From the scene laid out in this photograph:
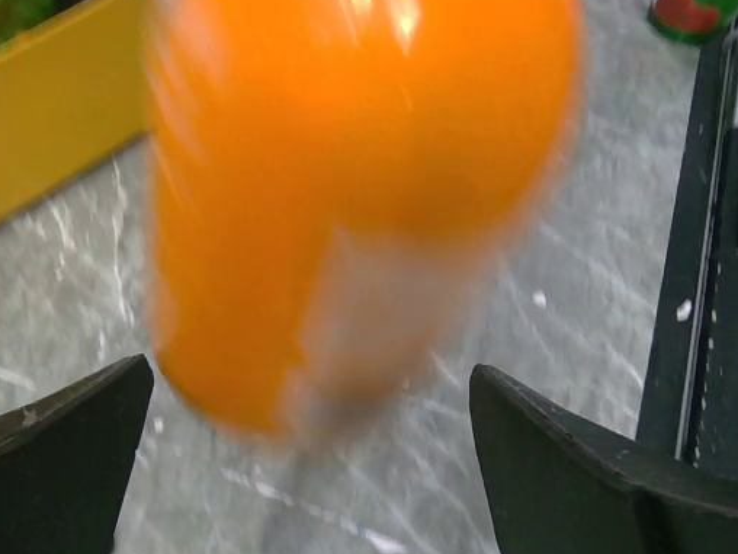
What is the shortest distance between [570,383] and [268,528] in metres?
0.19

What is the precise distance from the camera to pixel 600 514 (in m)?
0.08

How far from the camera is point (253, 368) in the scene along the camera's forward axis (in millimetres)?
93

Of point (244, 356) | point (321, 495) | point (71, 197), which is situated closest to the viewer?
point (244, 356)

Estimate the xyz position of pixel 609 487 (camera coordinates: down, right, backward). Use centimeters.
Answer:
(2.9, 3.3, -8.0)

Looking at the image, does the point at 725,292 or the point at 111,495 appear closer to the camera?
the point at 111,495

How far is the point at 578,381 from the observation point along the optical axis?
1.133 ft

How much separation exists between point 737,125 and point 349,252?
48.9 centimetres

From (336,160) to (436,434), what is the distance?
0.28m

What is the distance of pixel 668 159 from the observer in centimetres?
43.7

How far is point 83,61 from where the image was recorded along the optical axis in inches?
12.30

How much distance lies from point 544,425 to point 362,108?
0.07 m

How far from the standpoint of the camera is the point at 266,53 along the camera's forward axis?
0.07 m

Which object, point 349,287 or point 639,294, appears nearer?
point 349,287

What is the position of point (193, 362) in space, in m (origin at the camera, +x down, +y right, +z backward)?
(0.016, -0.032, -0.101)

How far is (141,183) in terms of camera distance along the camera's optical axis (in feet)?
1.26

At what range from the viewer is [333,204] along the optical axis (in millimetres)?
70

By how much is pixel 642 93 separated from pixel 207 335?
47.1cm

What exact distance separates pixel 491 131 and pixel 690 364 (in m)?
0.35

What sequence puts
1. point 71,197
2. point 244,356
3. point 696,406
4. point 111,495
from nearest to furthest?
point 244,356, point 111,495, point 696,406, point 71,197

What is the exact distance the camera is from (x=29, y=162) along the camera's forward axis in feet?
1.09

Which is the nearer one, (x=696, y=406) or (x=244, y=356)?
(x=244, y=356)

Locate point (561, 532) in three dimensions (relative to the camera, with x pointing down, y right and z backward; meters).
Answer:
(0.044, 0.033, -0.097)
